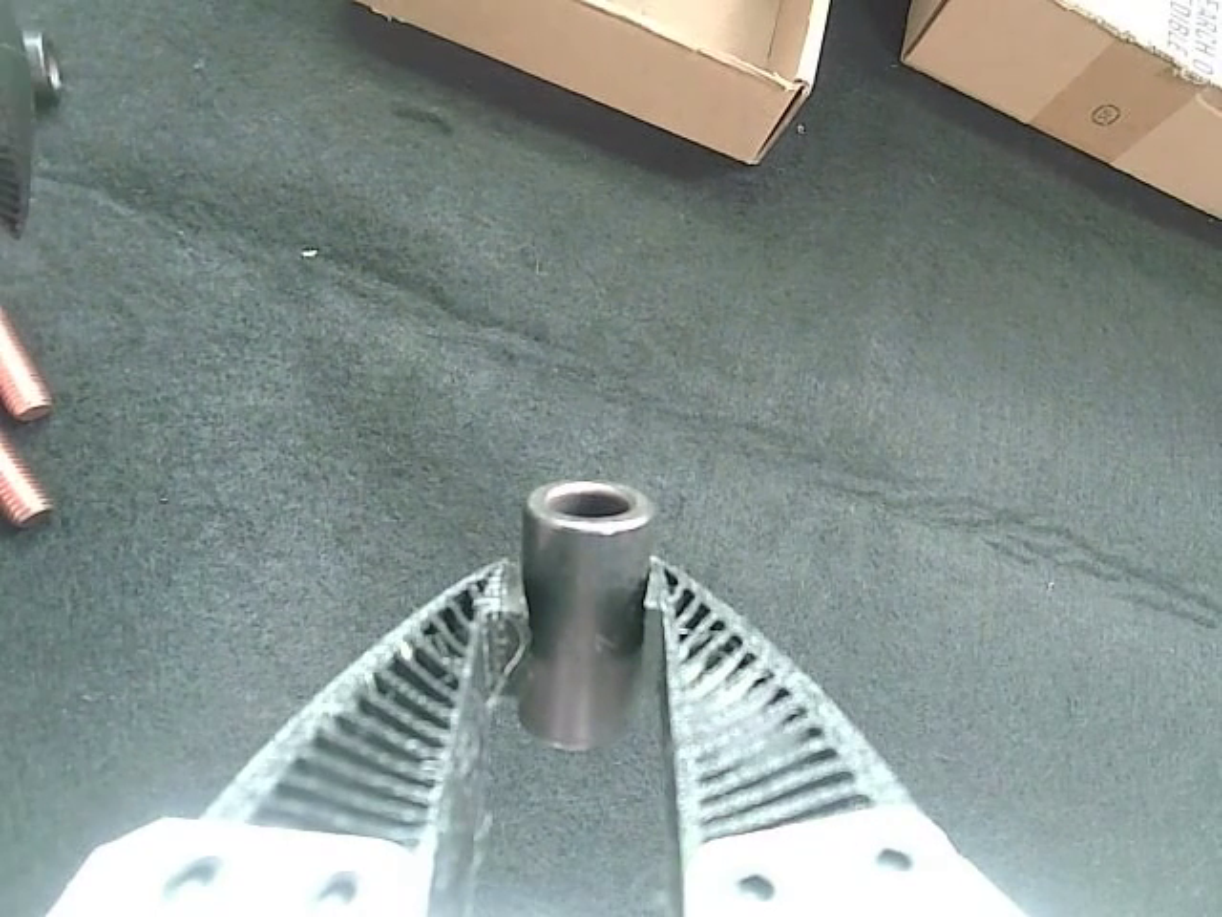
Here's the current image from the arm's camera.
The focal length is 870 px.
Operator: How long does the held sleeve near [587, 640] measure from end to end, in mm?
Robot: 40 mm
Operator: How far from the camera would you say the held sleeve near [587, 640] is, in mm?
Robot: 121 mm
